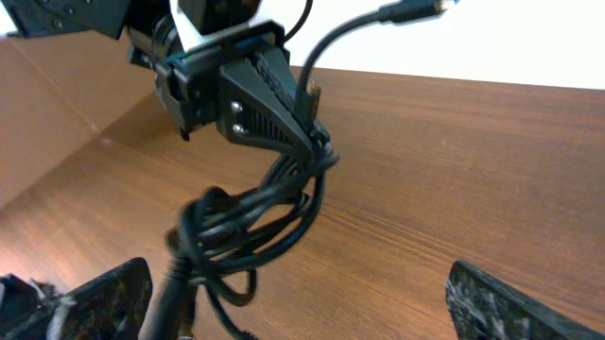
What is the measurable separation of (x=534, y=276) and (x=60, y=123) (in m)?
1.063

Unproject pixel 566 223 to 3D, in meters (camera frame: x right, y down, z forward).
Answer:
(0.342, 0.070, 0.390)

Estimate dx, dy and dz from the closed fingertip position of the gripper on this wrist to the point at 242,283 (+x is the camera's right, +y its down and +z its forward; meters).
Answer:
(-0.084, 0.134, 0.354)

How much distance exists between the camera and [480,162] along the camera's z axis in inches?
19.17

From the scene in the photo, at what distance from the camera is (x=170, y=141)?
2.541ft

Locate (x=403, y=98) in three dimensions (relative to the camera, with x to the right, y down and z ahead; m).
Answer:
(0.217, -0.148, 0.646)

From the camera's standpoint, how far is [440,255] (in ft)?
1.328

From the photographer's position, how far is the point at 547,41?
51.7 centimetres

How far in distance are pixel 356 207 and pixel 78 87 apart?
0.831 metres

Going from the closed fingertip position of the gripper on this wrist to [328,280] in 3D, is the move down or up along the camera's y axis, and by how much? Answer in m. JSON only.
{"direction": "down", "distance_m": 0.119}

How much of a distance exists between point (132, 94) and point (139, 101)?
0.094ft

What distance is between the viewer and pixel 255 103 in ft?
0.645

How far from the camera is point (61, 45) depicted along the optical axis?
0.785 m

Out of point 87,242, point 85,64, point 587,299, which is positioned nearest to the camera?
point 587,299

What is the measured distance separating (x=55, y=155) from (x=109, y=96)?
0.712 ft

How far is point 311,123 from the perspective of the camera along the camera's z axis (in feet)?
0.653

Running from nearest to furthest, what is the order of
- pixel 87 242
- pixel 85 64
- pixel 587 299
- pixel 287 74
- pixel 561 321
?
pixel 561 321 < pixel 287 74 < pixel 587 299 < pixel 87 242 < pixel 85 64

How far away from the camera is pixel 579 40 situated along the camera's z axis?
19.46 inches

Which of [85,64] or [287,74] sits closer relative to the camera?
[287,74]

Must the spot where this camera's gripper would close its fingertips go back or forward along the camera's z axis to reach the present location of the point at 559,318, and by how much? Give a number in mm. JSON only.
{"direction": "back", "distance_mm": 33}

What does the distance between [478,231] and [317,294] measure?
0.768 ft

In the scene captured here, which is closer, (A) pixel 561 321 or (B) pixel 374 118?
(A) pixel 561 321

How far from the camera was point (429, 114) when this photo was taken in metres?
0.592

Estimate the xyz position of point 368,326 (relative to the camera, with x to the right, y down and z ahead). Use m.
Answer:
(0.083, 0.191, 0.370)

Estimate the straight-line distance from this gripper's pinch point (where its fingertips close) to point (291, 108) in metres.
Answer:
0.131

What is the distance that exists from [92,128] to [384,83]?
2.704 ft

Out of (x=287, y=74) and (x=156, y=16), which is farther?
(x=156, y=16)
